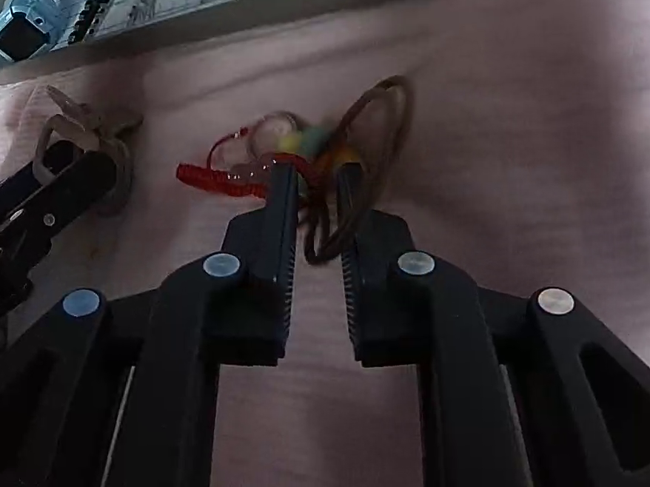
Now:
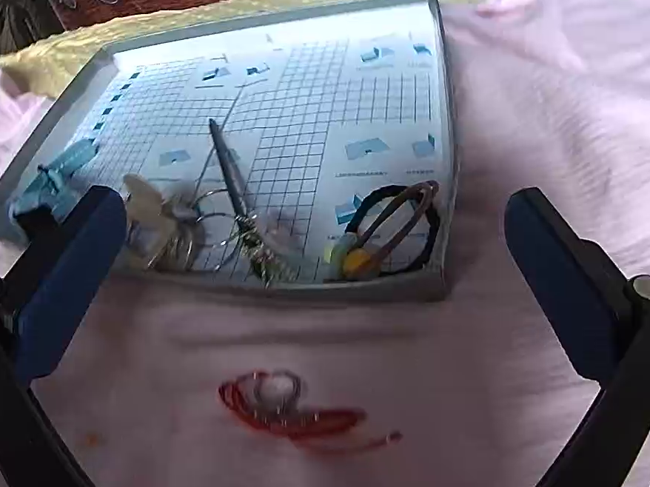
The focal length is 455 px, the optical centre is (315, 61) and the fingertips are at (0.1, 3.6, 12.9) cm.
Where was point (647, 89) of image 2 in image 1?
out of view
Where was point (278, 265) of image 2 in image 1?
out of view
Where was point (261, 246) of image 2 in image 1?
out of view
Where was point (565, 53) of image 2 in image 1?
out of view
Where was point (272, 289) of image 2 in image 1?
[244, 0]
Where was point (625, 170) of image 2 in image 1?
out of view
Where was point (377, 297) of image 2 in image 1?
out of view
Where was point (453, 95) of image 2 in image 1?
out of view
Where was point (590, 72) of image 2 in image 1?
out of view
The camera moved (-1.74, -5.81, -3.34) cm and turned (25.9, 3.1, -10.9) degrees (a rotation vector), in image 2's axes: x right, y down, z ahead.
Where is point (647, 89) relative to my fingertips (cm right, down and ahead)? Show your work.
In image 1: out of view, so can't triangulate
Depth by eye ≈ 20.8 cm
Right of the camera ≈ 18.9 cm
Down from the camera ≈ 1.6 cm
Offset = (right, down, depth) - fingertips = (18.9, 1.6, 20.8) - (0.1, 3.6, 12.9) = (18.8, -2.0, 7.9) cm
Would the fingertips close on that exact spot? no
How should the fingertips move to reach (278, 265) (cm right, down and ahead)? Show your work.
In image 1: out of view, so can't triangulate
Depth by eye ≈ 20.2 cm
Right of the camera ≈ -1.8 cm
Down from the camera ≈ 9.8 cm
Offset = (right, down, depth) - fingertips = (-1.8, 9.8, 20.2) - (0.1, 3.6, 12.9) = (-1.9, 6.2, 7.3) cm
Would the fingertips close on that exact spot? no
